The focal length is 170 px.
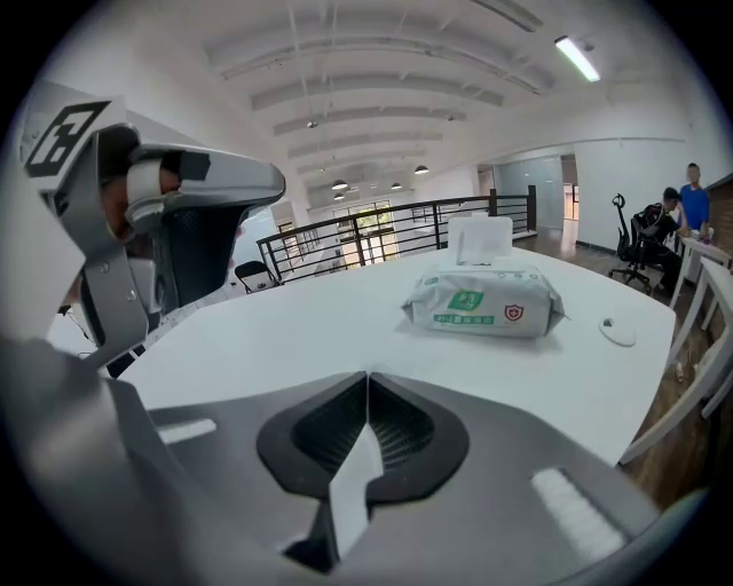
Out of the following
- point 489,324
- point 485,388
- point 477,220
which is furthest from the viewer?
point 477,220

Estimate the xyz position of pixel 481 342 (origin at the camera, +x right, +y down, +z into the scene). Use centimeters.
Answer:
(11.9, 5.9, 16.4)

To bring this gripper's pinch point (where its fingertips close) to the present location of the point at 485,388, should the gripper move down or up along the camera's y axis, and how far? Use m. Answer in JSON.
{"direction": "down", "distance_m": 0.031}

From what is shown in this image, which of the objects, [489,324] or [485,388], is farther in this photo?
[489,324]

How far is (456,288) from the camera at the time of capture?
0.174 m

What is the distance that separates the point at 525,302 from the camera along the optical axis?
13.4 cm

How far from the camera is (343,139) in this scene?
13.762 ft

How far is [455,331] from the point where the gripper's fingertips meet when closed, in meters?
0.133

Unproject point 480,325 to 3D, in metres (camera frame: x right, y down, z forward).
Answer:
(0.118, 0.040, 0.166)

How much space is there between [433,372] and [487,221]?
0.203m

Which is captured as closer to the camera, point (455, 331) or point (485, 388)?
point (485, 388)

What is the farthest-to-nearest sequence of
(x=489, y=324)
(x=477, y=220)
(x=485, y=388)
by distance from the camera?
1. (x=477, y=220)
2. (x=489, y=324)
3. (x=485, y=388)

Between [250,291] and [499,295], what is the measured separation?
2.504 meters

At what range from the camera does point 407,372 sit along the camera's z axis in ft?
0.514

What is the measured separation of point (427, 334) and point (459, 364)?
0.188ft

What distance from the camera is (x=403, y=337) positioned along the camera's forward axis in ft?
0.683

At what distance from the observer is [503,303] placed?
0.485ft

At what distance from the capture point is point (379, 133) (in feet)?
13.649

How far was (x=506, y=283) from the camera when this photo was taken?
0.477 ft

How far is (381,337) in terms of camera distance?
21.7cm

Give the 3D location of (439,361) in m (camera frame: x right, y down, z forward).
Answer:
(0.068, 0.073, 0.159)

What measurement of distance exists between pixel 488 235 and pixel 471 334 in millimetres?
134

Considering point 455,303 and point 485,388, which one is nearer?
point 485,388

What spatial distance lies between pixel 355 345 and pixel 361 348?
0.011 meters

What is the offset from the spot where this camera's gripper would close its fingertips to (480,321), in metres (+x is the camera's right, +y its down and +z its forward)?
(0.123, -0.019, 0.058)

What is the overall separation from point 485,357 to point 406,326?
0.104m
